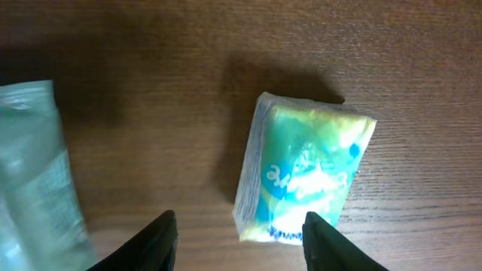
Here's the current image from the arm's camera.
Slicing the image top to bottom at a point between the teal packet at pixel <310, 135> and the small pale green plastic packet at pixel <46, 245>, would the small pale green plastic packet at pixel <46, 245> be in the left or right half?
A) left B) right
A
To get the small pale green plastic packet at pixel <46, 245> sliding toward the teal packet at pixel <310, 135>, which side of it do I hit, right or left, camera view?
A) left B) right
A
